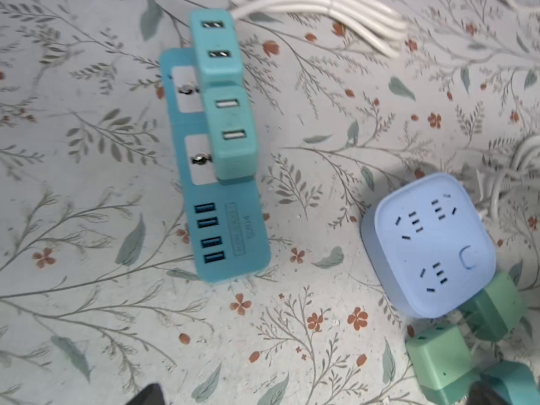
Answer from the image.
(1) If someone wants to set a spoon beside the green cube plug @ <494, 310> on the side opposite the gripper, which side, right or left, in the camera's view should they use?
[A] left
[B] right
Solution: B
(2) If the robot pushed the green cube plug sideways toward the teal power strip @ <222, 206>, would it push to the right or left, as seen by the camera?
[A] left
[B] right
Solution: A
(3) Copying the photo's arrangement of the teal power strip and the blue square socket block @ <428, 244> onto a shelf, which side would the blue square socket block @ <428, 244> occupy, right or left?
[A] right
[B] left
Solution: A
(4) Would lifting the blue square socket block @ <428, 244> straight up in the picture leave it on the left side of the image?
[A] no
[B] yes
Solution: A
